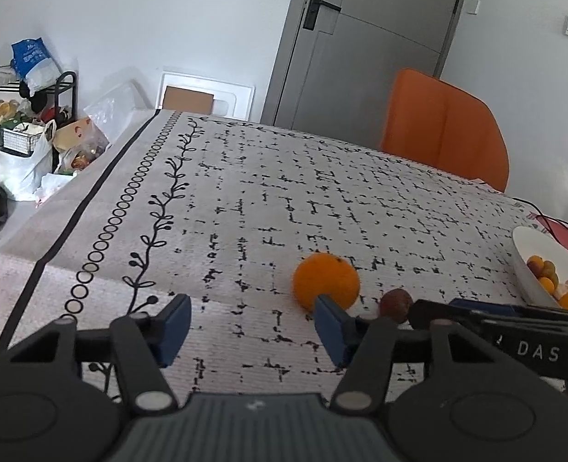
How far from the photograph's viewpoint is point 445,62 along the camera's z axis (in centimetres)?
156.8

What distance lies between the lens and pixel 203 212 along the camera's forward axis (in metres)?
0.274

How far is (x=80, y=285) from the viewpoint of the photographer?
176mm

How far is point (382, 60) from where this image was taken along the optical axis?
1571 mm

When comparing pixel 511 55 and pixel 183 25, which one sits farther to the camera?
pixel 183 25

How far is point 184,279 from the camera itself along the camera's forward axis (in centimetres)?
21.1

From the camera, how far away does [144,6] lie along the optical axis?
1276mm

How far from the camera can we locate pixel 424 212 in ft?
1.300

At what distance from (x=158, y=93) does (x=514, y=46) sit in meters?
1.712

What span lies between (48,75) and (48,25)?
1.027 feet

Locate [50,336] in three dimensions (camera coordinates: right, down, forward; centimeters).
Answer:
(-6.3, 3.0, 7.5)

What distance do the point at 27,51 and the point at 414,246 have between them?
1804mm

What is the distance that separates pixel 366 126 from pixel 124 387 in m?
1.892

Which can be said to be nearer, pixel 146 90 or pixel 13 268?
pixel 13 268

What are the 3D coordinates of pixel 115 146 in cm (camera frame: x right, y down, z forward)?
(-18.9, -9.5, 34.3)

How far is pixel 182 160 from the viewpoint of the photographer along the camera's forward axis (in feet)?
1.111

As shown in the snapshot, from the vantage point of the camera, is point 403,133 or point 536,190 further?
point 536,190

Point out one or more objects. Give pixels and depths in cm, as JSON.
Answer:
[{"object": "white bowl", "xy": [533, 280], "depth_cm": 27.4}, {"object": "small wrinkled brown fruit", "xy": [395, 304], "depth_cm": 22.2}, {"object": "orange chair", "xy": [444, 126], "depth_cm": 83.4}, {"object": "shoe rack", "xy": [24, 115], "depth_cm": 123.7}]
